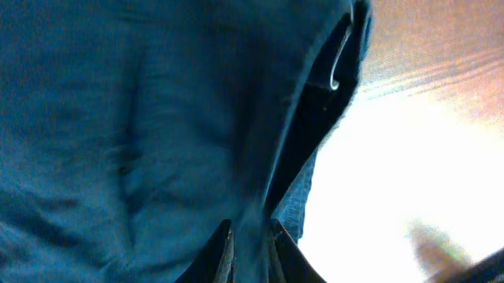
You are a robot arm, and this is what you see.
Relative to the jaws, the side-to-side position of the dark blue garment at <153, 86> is 3 in to the left.
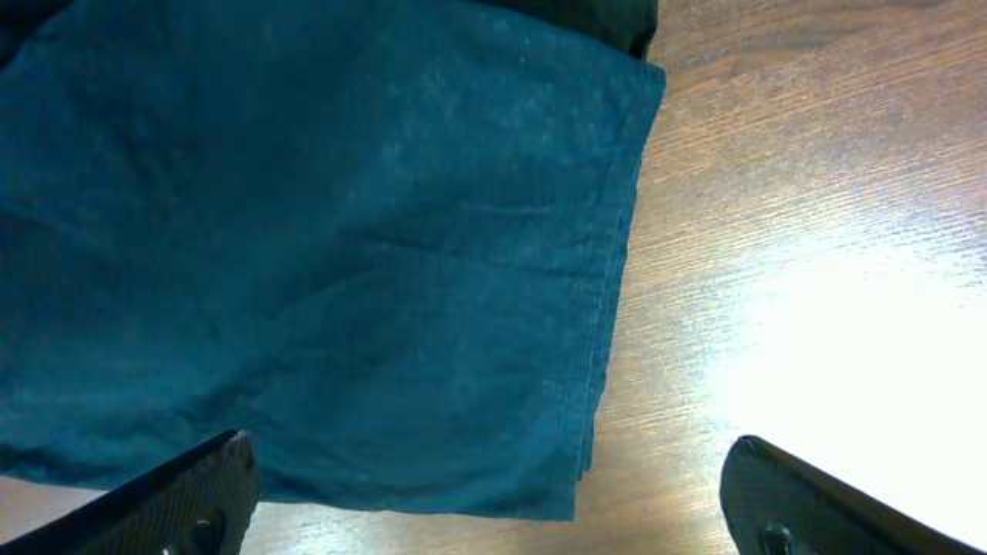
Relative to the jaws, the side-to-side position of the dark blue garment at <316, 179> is 4 in to the left.
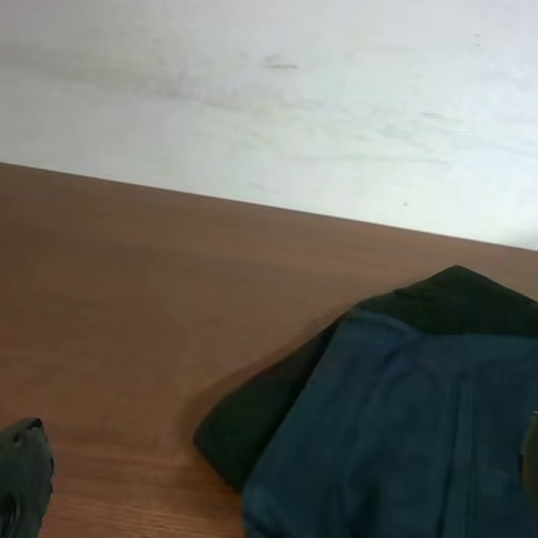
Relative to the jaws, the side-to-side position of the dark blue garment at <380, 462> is 2 in to the right.
